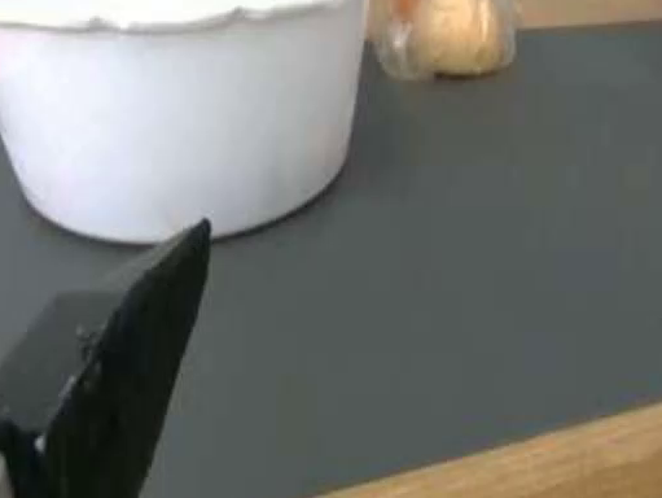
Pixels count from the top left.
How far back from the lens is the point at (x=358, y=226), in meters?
0.334 metres
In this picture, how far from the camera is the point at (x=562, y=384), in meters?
0.245 metres
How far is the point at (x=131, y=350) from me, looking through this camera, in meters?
0.102 metres
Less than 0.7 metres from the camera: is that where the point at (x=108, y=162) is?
Yes
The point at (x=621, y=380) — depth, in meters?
0.245 metres
